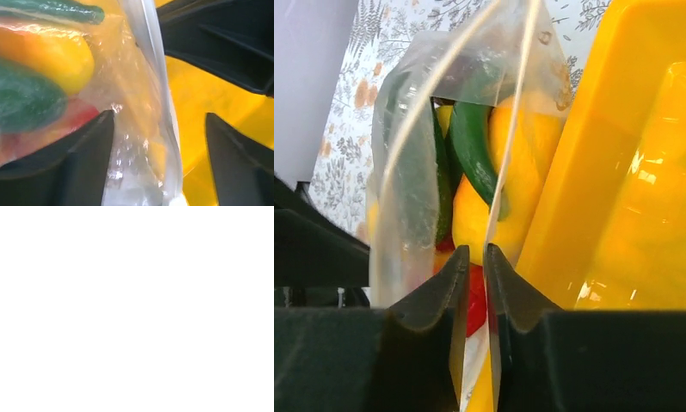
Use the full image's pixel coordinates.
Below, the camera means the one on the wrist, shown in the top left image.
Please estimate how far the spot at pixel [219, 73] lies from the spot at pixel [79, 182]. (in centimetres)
9.9 cm
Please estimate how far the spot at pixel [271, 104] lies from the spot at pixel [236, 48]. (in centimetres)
29.1 cm
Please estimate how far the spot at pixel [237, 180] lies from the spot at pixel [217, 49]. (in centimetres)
8.2 cm
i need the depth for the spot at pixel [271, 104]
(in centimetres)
39.1 cm
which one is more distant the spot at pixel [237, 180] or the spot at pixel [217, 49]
the spot at pixel [217, 49]
